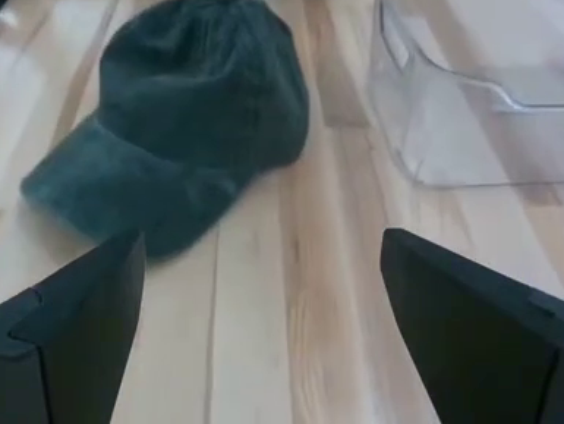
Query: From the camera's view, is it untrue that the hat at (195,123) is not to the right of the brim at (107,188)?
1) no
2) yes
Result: 2) yes
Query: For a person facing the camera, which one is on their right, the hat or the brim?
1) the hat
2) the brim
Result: 2) the brim
